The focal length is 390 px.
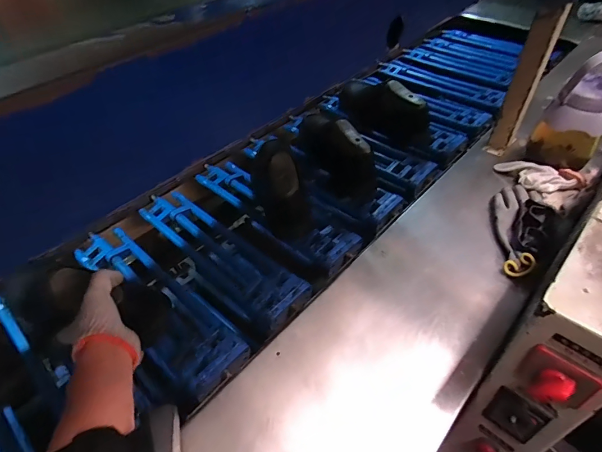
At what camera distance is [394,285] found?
60.7 cm

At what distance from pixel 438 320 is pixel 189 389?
360 millimetres

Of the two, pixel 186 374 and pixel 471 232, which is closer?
pixel 186 374

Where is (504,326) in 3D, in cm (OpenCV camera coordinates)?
(28.8, 14.4, 56.7)

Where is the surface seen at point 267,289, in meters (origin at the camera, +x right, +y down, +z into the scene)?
(-0.055, 0.102, 0.625)

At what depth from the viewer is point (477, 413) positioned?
1.801ft

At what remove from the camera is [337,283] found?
1.955 feet

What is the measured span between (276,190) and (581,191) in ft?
1.786

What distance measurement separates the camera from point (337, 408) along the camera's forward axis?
47.6 centimetres

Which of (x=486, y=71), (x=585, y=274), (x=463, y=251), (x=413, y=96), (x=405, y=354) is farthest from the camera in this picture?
(x=486, y=71)

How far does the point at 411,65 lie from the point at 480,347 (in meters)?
1.036

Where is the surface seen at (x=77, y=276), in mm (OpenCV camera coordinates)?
(-303, 68, 513)

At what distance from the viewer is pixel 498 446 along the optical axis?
1.829 feet

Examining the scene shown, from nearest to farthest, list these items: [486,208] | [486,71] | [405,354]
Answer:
[405,354] → [486,208] → [486,71]

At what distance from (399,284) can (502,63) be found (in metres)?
1.031

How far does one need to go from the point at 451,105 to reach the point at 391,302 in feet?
2.367

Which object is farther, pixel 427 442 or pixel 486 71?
pixel 486 71

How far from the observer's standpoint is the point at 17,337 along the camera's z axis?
0.573 m

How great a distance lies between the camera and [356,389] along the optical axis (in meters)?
0.486

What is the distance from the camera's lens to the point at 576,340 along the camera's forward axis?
382 millimetres

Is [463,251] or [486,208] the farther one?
[486,208]

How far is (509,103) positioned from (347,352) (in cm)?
62.8

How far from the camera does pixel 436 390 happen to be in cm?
49.0
